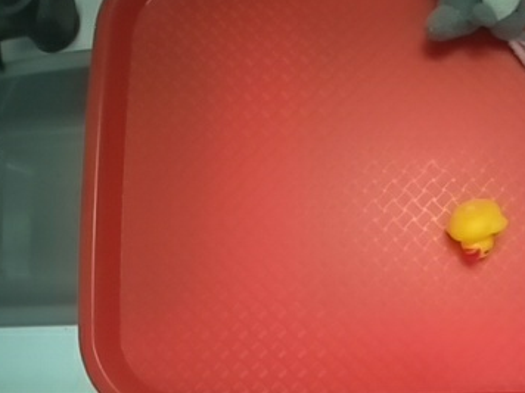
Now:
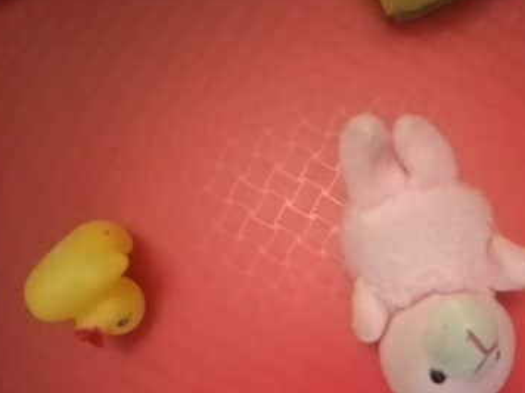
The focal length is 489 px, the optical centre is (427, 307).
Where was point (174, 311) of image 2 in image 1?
[500, 255]
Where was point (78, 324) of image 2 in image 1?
[466, 245]
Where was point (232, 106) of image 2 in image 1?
out of view
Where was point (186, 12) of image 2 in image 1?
out of view
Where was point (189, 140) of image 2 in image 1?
out of view
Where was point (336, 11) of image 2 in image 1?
out of view
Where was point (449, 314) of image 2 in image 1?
out of view
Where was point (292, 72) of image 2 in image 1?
out of view
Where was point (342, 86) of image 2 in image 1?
out of view
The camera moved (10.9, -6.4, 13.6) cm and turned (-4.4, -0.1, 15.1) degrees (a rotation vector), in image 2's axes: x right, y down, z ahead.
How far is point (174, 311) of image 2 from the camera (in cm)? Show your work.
Same point in image 1: (500, 255)
Lens distortion: small
Without the rotation = (500, 255) rotated by (4.4, 0.1, -15.1) degrees = (481, 199)
Parallax in x = 481 - 174 = 307 px
Pixels from centre = 481 - 427 = 54 px
Depth = (focal length · move right - pixels from centre · move ahead) / parallax = (489 · 10.9 - 54 · 13.6) / 307 = (5330.1 - 734.4) / 307 = 4595.7 / 307 = 15.0 cm
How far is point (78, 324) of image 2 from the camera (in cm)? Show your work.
Same point in image 1: (466, 245)
Lens distortion: too large to triangulate
Depth ≈ 13.0 cm
